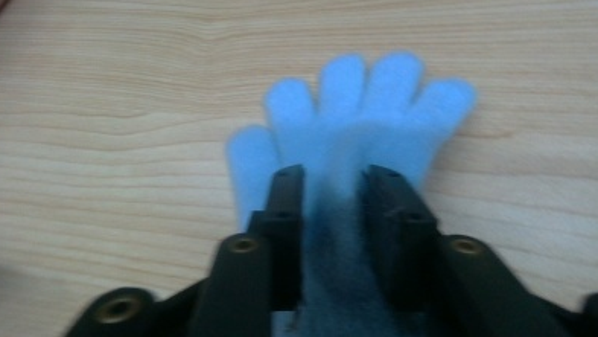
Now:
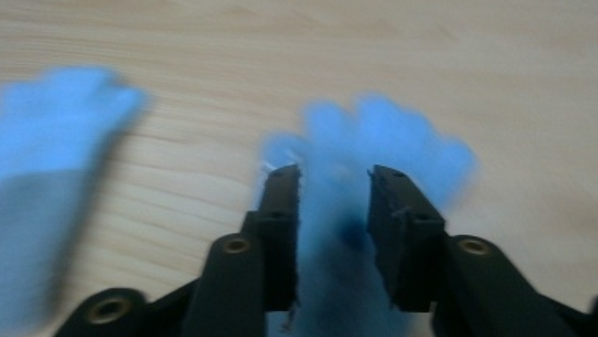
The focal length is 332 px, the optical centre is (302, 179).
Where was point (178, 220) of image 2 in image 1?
[539, 239]
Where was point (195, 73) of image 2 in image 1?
[462, 51]
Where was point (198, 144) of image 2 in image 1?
[514, 137]
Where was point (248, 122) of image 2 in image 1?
[571, 103]
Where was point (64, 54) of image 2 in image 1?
[284, 49]
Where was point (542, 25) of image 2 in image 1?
out of view
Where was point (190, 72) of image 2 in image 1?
[455, 50]
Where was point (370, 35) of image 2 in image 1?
out of view
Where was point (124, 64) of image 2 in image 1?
[363, 52]
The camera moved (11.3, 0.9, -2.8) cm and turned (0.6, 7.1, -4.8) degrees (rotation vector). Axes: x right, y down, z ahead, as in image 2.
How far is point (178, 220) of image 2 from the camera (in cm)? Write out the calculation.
Same point in image 1: (539, 239)
Lens distortion: small
Corrected for the turn = (539, 239) rotated by (-0.6, -7.1, 4.8) degrees = (477, 255)
Parallax in x = 477 - 178 = 299 px
Pixels from centre = 477 - 302 = 175 px
Depth = (focal length · move right - pixels from centre · move ahead) / parallax = (332 · 11.3 - 175 · (-2.8)) / 299 = (3751.6 - (-490)) / 299 = 4241.6 / 299 = 14.2 cm
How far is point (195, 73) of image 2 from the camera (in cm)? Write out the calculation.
Same point in image 1: (462, 51)
Lens distortion: small
Corrected for the turn = (462, 51) rotated by (-0.6, -7.1, 4.8) degrees = (423, 73)
Parallax in x = 423 - 195 = 228 px
Pixels from centre = 423 - 302 = 121 px
Depth = (focal length · move right - pixels from centre · move ahead) / parallax = (332 · 11.3 - 121 · (-2.8)) / 228 = (3751.6 - (-338.8)) / 228 = 4090.4 / 228 = 17.9 cm
